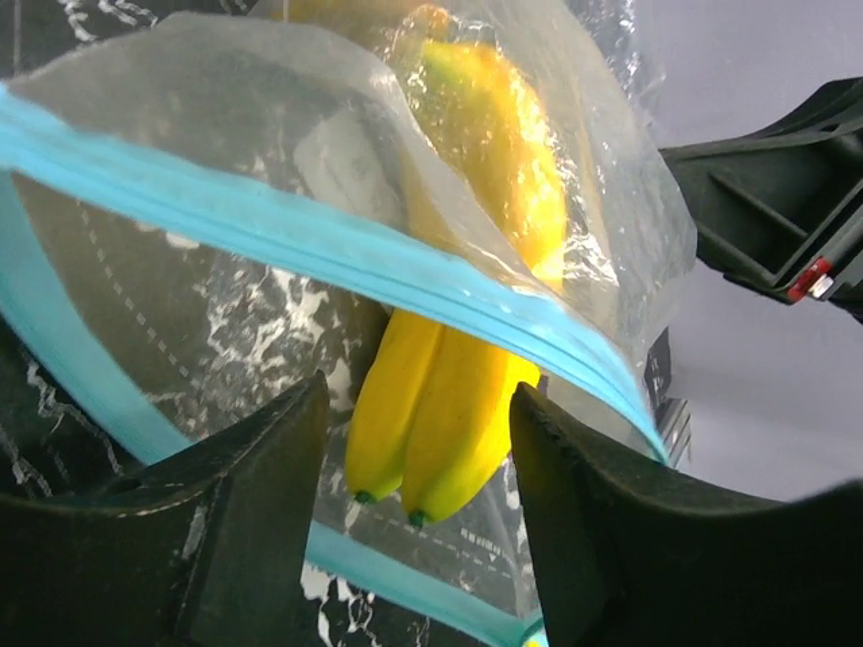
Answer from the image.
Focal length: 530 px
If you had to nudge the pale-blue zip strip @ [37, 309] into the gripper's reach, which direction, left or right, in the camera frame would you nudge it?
right
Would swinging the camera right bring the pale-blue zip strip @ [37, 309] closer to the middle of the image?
no
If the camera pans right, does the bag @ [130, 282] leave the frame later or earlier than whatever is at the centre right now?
earlier
